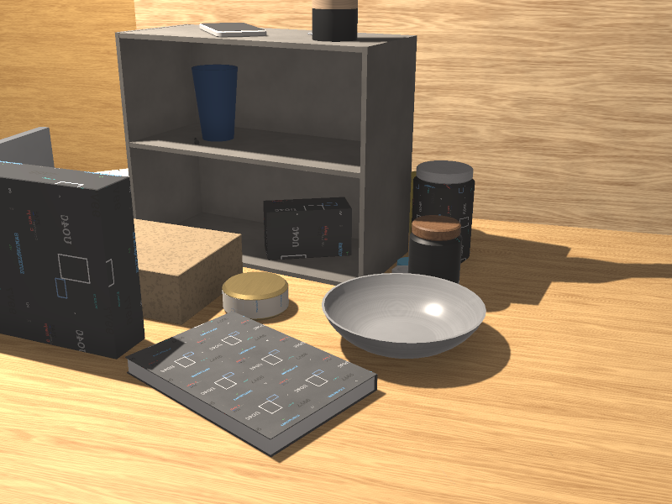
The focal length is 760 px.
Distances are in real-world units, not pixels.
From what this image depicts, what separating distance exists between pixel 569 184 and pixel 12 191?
1.03m

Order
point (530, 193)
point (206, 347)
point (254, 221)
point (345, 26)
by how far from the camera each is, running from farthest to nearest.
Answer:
point (530, 193) → point (254, 221) → point (345, 26) → point (206, 347)

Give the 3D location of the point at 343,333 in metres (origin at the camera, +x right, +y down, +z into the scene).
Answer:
(0.009, 0.089, 0.835)

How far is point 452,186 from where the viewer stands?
3.530 ft

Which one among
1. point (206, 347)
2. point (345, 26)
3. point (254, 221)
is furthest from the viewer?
point (254, 221)

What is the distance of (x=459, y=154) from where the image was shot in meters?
1.51

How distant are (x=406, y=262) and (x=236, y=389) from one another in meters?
0.41

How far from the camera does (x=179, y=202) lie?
1.27 m

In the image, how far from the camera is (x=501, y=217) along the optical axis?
1531 mm

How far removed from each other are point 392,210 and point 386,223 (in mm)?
25

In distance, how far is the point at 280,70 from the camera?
117.6 centimetres

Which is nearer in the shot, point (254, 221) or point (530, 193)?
point (254, 221)

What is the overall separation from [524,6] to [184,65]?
627 mm

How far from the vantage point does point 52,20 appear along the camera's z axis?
207.2 centimetres

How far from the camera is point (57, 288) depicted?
85.4cm

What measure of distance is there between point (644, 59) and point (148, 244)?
3.087 feet

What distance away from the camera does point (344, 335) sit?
83.9 cm

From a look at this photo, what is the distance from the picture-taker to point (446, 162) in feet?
3.72

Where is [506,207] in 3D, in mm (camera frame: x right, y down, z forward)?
(343, -89, 1521)

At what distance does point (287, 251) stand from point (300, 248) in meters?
0.02

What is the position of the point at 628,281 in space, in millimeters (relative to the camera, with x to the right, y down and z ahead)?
(415, 42, 1073)

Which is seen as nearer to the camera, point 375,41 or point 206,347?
point 206,347
